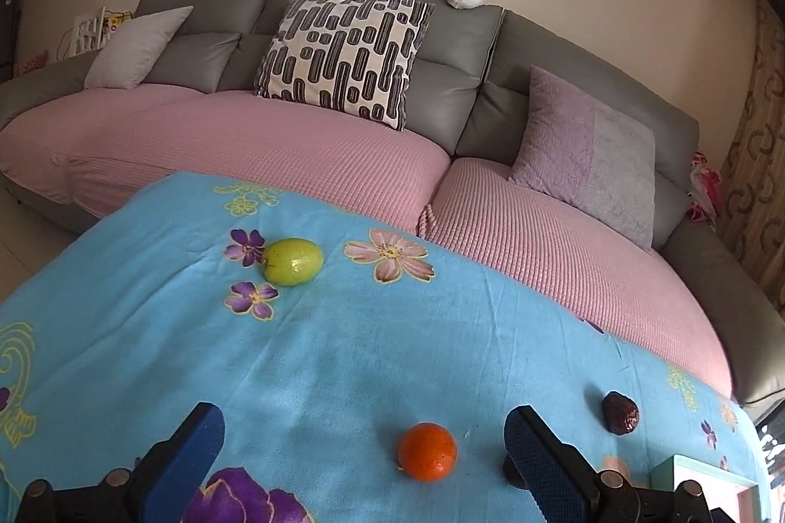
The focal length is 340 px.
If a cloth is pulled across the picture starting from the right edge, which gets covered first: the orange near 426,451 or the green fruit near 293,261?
the orange
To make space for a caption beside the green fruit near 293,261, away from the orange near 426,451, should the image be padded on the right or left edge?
left
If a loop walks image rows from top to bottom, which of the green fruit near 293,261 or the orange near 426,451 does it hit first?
the green fruit
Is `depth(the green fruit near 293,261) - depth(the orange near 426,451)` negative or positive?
positive
